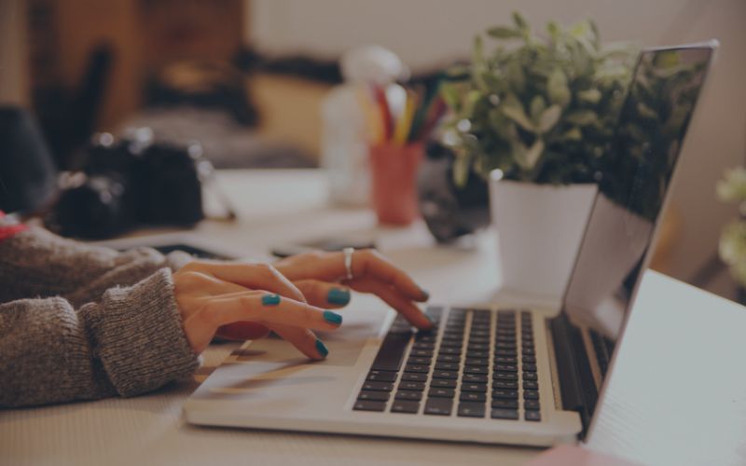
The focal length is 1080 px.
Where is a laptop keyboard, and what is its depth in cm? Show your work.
Location: (458, 368)
Opposite edges: (366, 377), (534, 361)
Size in pixels = sqrt((534 - 366)^2 + (377 - 361)^2) = 169 px
Actual size ≈ 9.8 cm
Depth = focal length * actual size / size in pixels = 1080 * 9.8 / 169 = 62.6 cm
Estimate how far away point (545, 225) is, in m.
0.818
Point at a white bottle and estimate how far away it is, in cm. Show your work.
Location: (354, 122)
Opposite edges: (338, 204), (369, 46)
Size in pixels = sqrt((369 - 338)^2 + (204 - 46)^2) = 161 px
Actual size ≈ 17.7 cm
Depth = focal length * actual size / size in pixels = 1080 * 17.7 / 161 = 118.7 cm
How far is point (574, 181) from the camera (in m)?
0.820
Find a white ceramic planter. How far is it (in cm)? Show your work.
Location: (538, 233)
Opposite edges: (536, 296), (539, 185)
Size in pixels = sqrt((539 - 536)^2 + (296 - 185)^2) = 111 px
Actual size ≈ 8.5 cm
Depth = focal length * actual size / size in pixels = 1080 * 8.5 / 111 = 82.7 cm
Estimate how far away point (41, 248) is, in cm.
72.1
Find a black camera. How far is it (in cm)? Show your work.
Location: (130, 186)
Opposite edges: (48, 216), (212, 168)
Size in pixels = sqrt((212 - 48)^2 + (216 - 168)^2) = 171 px
Actual size ≈ 16.0 cm
Depth = focal length * actual size / size in pixels = 1080 * 16.0 / 171 = 101.1 cm
